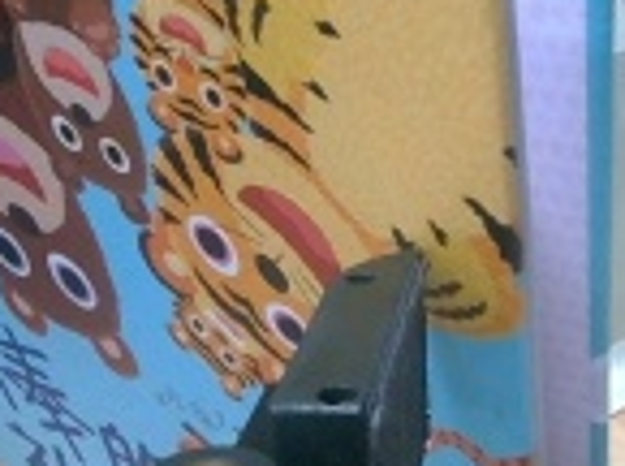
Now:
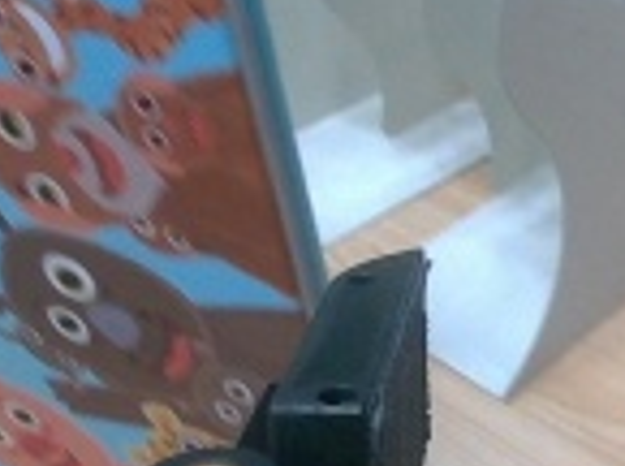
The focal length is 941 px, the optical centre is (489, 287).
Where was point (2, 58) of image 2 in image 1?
hidden
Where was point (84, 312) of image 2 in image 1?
out of view
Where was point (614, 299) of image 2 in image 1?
out of view
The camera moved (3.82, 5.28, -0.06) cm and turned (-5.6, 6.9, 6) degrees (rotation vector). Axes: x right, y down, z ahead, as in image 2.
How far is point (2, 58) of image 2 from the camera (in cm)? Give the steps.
Match in image 1: hidden, so can't triangulate
Estimated depth ≈ 16.0 cm
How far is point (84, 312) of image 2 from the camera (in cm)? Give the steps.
Match in image 1: out of view, so can't triangulate
Estimated depth ≈ 20.2 cm
